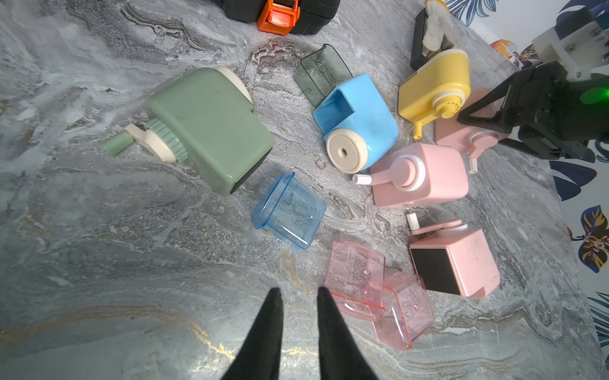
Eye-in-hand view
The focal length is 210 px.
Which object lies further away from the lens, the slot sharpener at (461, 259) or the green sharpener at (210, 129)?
The slot sharpener
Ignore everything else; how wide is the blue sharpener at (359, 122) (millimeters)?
74mm
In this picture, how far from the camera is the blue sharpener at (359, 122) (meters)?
0.21m
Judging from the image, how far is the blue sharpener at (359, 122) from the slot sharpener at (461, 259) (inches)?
7in
